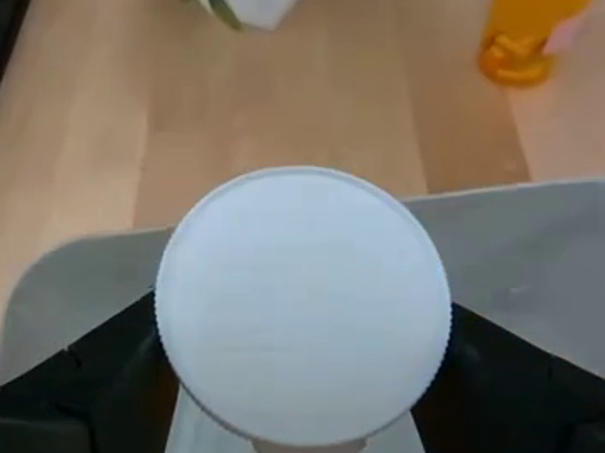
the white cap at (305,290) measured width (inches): 1.7
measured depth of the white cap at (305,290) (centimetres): 8.2
